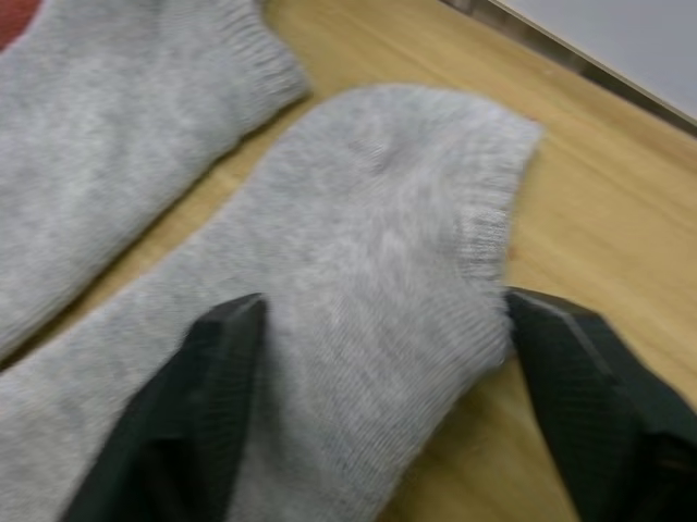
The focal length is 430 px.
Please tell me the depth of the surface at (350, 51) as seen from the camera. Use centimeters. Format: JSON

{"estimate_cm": 15.0}

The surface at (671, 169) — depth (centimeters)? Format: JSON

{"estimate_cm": 12.9}

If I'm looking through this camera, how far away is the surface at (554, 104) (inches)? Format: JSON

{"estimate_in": 5.5}

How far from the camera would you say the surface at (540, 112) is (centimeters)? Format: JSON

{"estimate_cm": 13.7}

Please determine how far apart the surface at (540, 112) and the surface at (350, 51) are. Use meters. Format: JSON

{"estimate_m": 0.068}

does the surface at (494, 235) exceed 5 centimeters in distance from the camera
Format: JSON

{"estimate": true}

